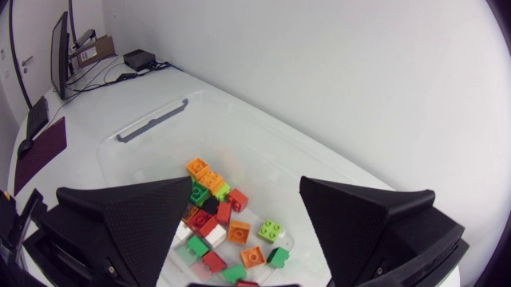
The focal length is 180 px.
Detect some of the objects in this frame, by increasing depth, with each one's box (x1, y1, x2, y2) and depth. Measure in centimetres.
- green toy brick: [221, 265, 247, 284], 19.8 cm
- red toy brick: [202, 251, 227, 273], 21.3 cm
- green toy brick: [267, 247, 289, 268], 22.0 cm
- green toy brick: [187, 235, 209, 258], 22.7 cm
- orange toy brick: [240, 246, 266, 269], 23.1 cm
- green toy brick: [176, 245, 197, 266], 23.9 cm
- red toy brick: [188, 210, 212, 233], 25.0 cm
- orange toy brick: [227, 221, 251, 244], 25.7 cm
- green toy brick: [258, 219, 281, 243], 26.6 cm
- red toy brick: [216, 202, 232, 226], 26.9 cm
- green toy brick: [189, 181, 210, 206], 28.5 cm
- red toy brick: [228, 189, 248, 212], 29.4 cm
- orange toy brick: [199, 171, 224, 195], 29.8 cm
- lime green toy brick: [214, 183, 231, 202], 30.3 cm
- orange toy brick: [185, 158, 209, 180], 30.8 cm

